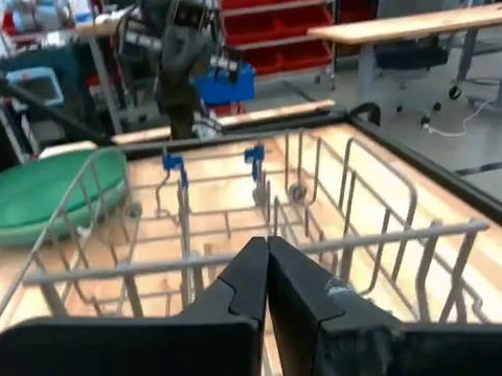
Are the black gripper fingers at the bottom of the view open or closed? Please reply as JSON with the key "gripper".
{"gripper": "closed"}
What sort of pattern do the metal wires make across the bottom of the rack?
The wires cross one another to form an open grid.
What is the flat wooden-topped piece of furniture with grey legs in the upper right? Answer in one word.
Table
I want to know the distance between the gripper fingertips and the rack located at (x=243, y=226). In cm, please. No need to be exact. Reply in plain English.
37 centimetres in a straight line.
